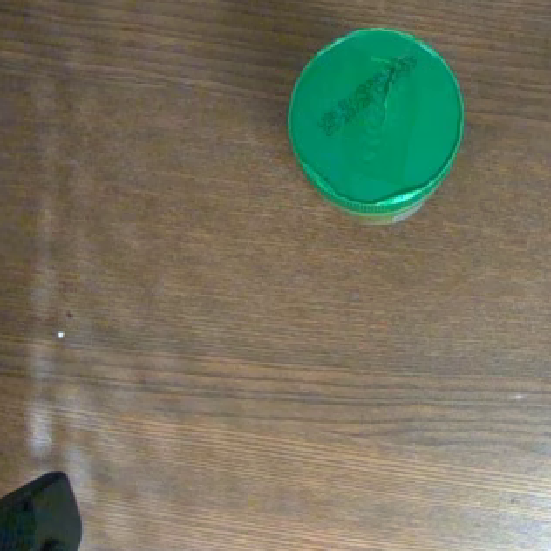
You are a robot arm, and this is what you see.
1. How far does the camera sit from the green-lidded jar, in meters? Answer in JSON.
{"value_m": 0.210}
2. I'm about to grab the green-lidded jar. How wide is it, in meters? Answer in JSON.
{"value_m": 0.066}
